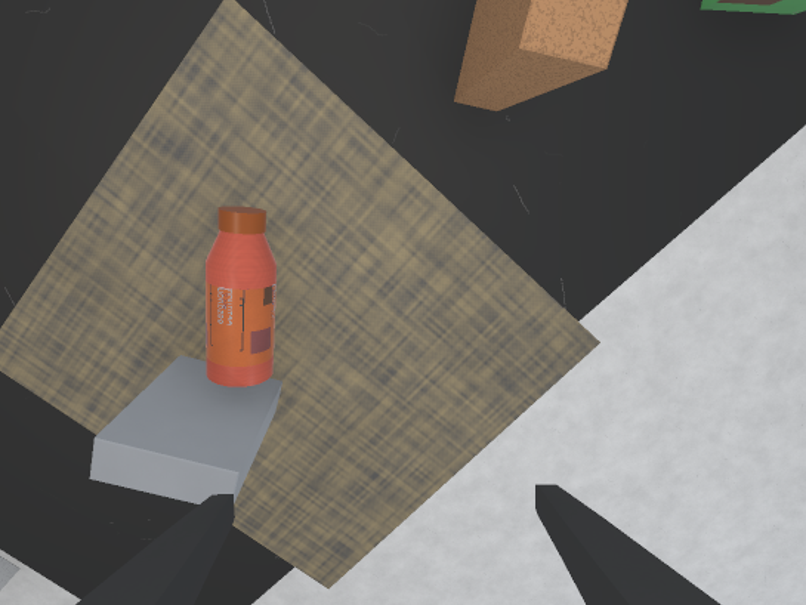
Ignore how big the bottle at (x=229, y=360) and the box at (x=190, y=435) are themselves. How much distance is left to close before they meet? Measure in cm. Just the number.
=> 0.7
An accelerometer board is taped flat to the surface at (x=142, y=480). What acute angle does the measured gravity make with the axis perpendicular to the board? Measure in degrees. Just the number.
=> 0
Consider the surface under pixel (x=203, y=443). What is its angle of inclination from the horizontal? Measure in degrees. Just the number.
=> 90
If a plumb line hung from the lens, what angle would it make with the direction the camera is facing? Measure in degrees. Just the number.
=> 18
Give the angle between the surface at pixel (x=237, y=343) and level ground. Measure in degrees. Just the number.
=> 11
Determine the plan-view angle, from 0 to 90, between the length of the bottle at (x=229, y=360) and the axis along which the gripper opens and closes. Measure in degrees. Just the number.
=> 83
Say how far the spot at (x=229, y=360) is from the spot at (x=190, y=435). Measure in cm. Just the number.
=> 5.4
